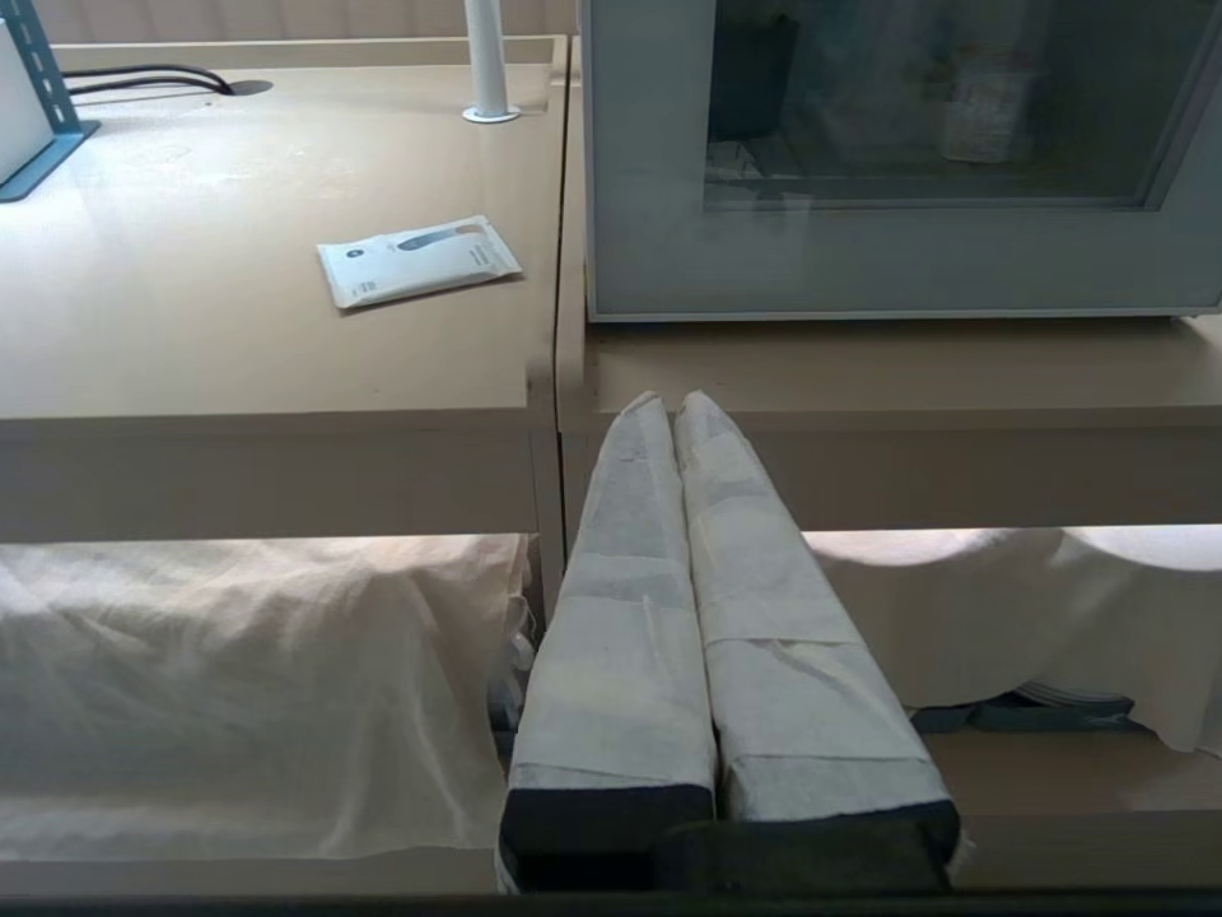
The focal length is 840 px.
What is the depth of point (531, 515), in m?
0.51
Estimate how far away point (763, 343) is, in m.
0.49
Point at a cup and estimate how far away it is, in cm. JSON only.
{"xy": [980, 102], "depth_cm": 41.6}
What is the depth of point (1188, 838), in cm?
81.3
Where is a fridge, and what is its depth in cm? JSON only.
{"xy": [905, 269], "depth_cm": 47.3}
